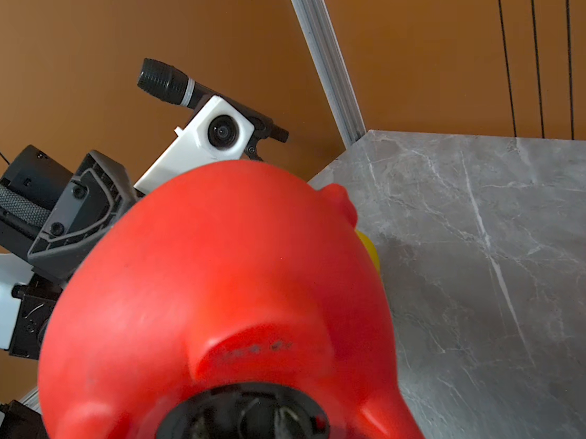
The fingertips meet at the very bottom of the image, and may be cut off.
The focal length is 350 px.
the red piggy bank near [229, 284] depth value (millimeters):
78
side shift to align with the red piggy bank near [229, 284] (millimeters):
left: 4
